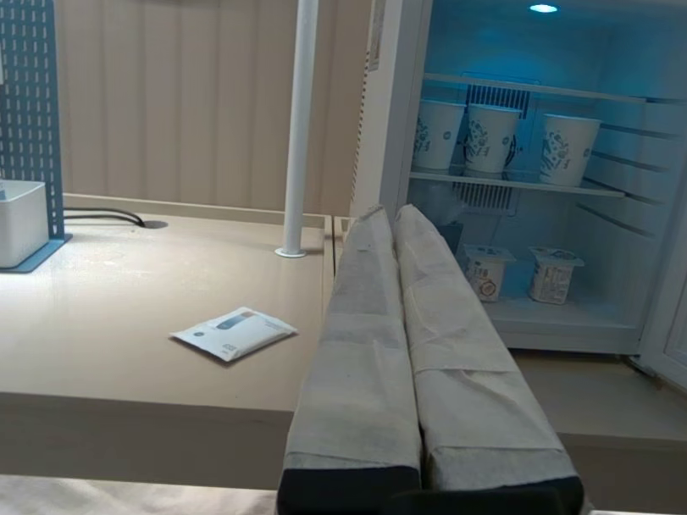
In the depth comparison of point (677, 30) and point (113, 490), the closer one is point (677, 30).
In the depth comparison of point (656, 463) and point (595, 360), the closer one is point (656, 463).
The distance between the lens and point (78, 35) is 105.8 centimetres.
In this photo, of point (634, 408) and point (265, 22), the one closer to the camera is point (634, 408).
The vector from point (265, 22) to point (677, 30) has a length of 71.5 centimetres.
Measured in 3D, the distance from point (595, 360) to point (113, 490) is 69.2 centimetres.
